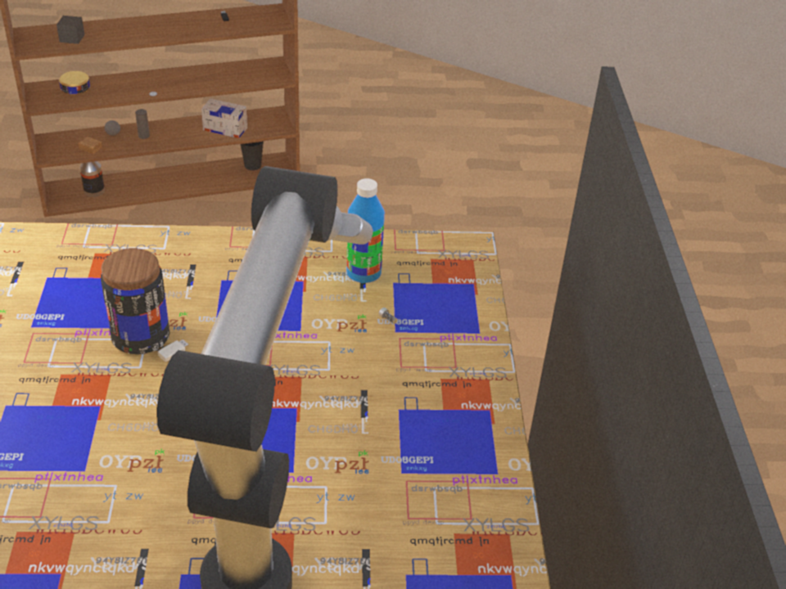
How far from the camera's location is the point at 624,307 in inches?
58.94

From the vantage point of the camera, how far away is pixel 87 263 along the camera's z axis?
173.1 centimetres

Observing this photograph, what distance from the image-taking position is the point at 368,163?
11.919 feet

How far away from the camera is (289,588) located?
1.280m

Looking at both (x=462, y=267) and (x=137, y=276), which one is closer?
(x=137, y=276)

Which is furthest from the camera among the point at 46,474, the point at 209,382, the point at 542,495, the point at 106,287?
the point at 542,495

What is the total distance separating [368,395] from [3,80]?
2.892m

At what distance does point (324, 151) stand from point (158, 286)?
2.201 m

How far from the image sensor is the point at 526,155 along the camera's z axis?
12.170 feet

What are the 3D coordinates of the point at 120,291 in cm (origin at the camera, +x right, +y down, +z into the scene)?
(-37.7, -0.4, 150.1)

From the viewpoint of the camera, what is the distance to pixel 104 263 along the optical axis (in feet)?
4.984

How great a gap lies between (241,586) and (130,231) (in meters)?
0.752

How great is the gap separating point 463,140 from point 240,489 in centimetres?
277.7

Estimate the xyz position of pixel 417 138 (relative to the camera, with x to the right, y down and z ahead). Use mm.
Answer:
(87, -541, 3758)

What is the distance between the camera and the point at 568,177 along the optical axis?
3.622 meters

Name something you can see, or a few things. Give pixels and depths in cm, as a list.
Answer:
- plug (171, 349): 158.1 cm

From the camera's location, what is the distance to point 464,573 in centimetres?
132.8

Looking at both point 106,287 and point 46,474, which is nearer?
point 46,474
